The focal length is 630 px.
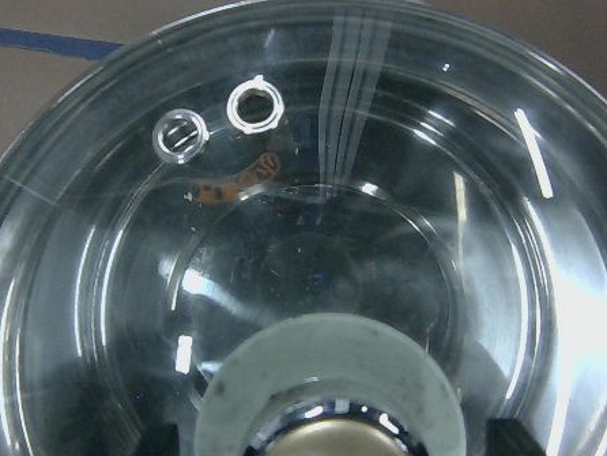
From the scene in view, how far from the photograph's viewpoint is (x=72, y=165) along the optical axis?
195 millimetres

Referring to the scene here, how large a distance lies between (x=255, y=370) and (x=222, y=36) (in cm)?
9.8

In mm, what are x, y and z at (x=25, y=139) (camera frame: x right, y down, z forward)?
(-83, -26, 185)

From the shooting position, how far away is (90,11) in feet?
1.032

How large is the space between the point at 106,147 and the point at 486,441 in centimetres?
13.7

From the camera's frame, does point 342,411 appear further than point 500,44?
No

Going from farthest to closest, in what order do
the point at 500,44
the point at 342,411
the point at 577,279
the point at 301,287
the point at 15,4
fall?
the point at 15,4
the point at 301,287
the point at 577,279
the point at 500,44
the point at 342,411

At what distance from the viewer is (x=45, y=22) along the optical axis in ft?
1.033

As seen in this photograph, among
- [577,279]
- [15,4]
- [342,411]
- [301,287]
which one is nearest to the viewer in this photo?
[342,411]

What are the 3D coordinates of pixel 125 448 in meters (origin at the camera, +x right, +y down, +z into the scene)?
(-0.064, 0.079, 0.227)

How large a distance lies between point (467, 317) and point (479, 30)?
0.108 m

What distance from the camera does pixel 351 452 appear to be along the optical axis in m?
0.132

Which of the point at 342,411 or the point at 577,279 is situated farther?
the point at 577,279

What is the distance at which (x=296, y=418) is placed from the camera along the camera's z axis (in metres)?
0.138

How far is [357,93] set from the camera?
0.204 metres

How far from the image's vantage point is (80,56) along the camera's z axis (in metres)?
0.317

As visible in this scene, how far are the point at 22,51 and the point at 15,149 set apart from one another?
0.158 meters

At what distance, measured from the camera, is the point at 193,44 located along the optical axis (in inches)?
7.33

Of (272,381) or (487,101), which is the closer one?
(272,381)

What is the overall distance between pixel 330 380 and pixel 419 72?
101 millimetres

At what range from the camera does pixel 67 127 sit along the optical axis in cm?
18.8

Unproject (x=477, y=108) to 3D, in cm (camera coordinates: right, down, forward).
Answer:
(5.4, -3.7, 19.9)

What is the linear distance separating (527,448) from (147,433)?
0.263 feet
